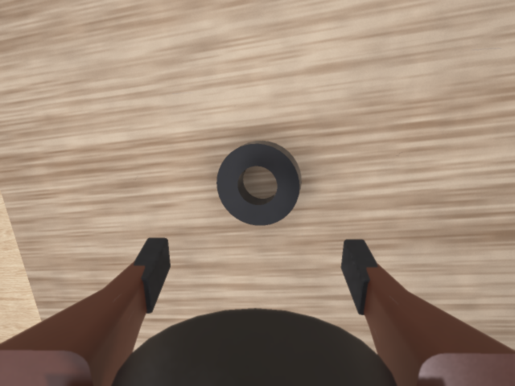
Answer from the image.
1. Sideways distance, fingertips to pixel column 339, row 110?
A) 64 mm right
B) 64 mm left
A)
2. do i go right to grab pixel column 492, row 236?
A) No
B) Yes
B)
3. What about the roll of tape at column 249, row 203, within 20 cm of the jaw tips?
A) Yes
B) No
A)
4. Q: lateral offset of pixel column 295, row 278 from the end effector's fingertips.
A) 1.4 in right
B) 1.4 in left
A)
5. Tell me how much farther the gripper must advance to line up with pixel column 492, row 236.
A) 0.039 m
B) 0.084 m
B)
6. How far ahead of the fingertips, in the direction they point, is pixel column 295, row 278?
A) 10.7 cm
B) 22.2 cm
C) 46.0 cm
A)
